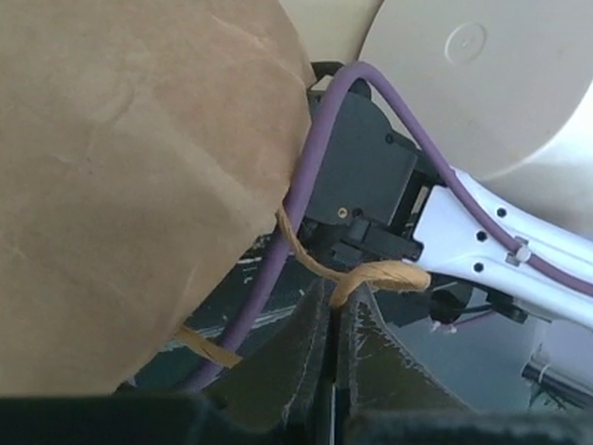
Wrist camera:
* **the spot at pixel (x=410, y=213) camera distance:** 32.2 cm
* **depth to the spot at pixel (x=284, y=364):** 9.1 cm
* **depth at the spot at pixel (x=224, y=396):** 7.8 cm
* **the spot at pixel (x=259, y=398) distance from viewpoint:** 7.7 cm
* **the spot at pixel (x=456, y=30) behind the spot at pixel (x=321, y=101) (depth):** 21.4 cm
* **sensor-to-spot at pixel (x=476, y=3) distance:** 43.1 cm
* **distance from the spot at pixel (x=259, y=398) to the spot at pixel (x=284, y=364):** 1.4 cm
